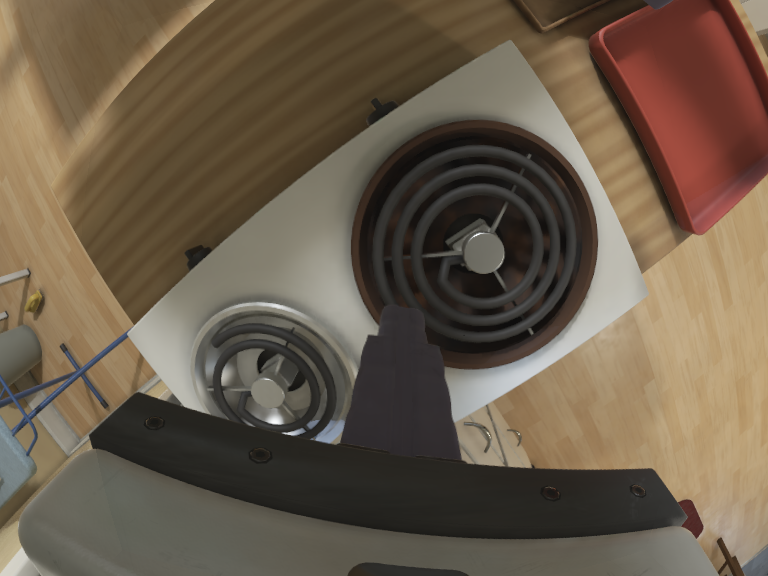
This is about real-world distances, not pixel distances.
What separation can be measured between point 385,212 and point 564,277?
140 mm

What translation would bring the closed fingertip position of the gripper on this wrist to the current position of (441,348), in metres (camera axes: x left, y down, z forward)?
(-0.037, 0.027, 0.095)

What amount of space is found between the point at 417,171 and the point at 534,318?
0.14 m

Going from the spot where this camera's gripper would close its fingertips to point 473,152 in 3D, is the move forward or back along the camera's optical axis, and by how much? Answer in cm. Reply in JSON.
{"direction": "forward", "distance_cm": 3.9}

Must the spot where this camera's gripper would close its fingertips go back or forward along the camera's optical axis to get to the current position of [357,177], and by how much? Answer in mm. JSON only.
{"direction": "forward", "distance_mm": 62}

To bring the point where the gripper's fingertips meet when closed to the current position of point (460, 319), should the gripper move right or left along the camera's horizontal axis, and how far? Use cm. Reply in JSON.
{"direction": "right", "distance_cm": 4.7}

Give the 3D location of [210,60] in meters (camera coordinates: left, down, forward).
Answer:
(0.171, -0.224, 0.309)

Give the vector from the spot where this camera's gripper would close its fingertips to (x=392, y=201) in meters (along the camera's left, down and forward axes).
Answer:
(0.003, -0.080, 0.050)

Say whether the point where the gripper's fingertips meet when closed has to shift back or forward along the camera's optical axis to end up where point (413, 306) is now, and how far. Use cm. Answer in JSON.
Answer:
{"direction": "forward", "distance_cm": 7.0}

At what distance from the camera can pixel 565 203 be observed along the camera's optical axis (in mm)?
251

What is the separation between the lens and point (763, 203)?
42.56 inches

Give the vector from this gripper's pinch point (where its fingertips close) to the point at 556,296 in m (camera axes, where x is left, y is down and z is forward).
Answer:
(-0.121, -0.015, 0.063)

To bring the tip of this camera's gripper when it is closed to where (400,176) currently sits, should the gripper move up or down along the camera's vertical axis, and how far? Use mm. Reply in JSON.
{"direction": "up", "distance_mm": 100}

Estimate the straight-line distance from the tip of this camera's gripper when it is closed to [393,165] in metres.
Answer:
0.12

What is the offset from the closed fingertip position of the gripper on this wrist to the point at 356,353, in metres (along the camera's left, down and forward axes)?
(0.031, 0.031, 0.100)

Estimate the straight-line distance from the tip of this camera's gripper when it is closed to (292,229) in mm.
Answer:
125

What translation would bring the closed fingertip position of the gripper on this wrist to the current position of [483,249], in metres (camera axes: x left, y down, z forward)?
(-0.061, -0.048, 0.057)

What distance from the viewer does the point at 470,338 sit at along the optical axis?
0.926 feet

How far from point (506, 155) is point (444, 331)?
0.438ft

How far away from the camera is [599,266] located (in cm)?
27.8
